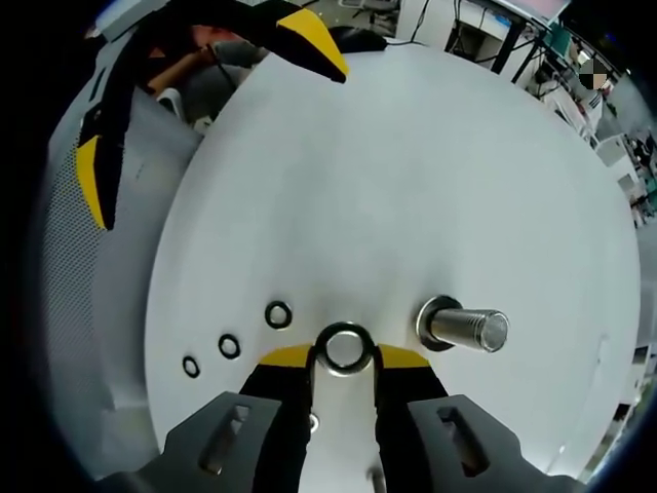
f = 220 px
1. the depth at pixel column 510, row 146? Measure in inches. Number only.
6.5
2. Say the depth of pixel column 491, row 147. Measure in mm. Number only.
164
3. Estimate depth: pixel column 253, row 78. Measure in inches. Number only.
7.7
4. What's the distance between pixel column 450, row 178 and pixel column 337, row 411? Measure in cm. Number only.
19.4
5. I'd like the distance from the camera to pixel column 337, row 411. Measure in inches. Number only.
4.6
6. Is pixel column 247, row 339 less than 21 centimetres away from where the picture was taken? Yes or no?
yes
